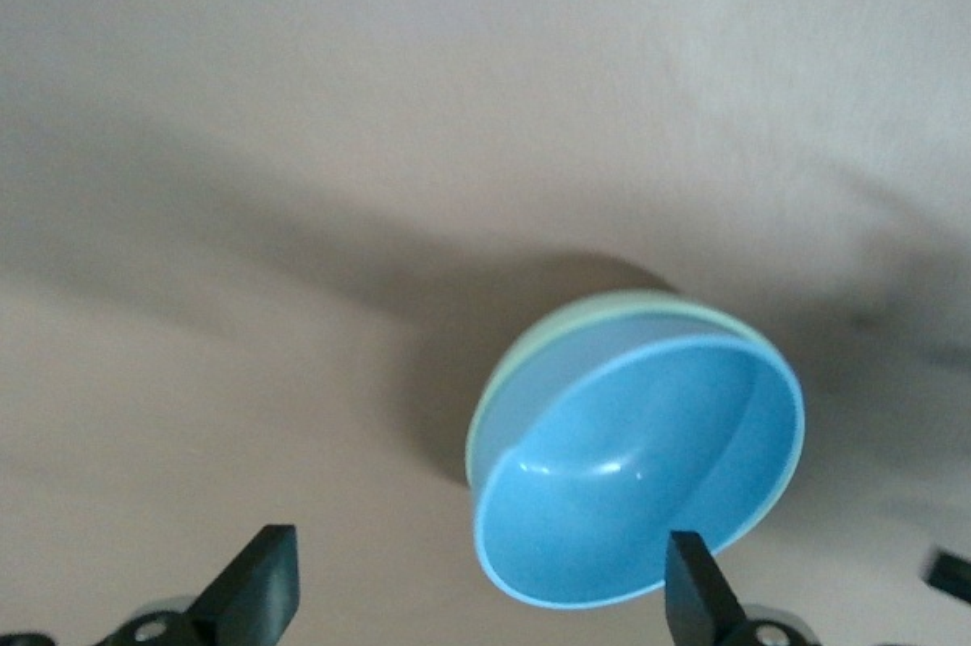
> The blue bowl at (640,417) within 30 cm of the fingers' ends? (yes/no)
Yes
